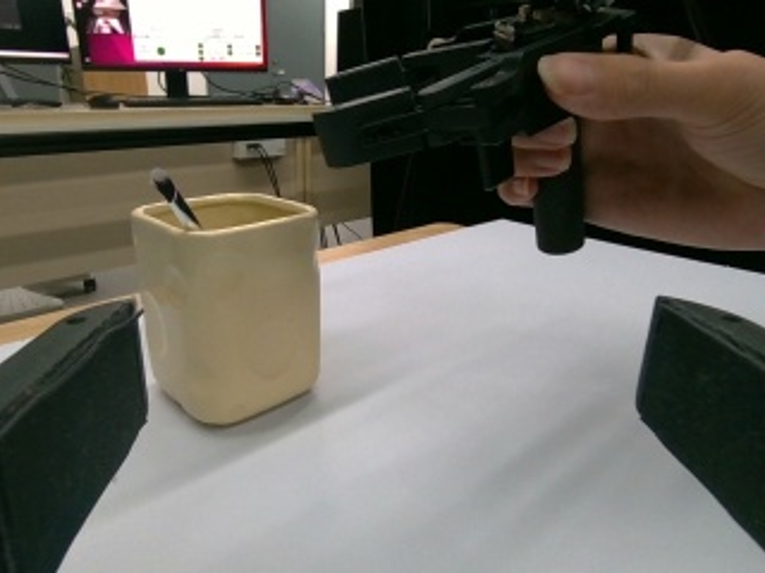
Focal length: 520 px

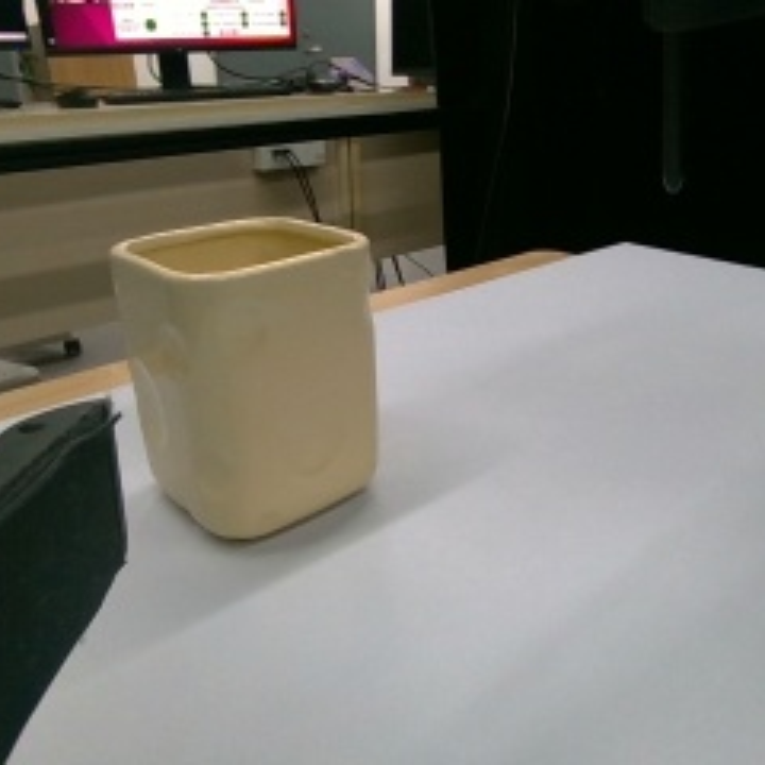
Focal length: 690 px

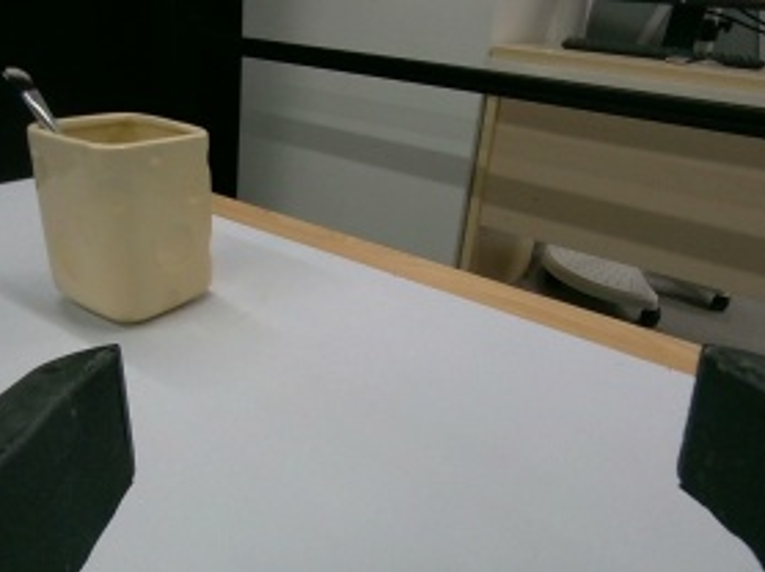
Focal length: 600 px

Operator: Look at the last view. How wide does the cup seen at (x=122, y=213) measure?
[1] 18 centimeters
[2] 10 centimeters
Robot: [2]
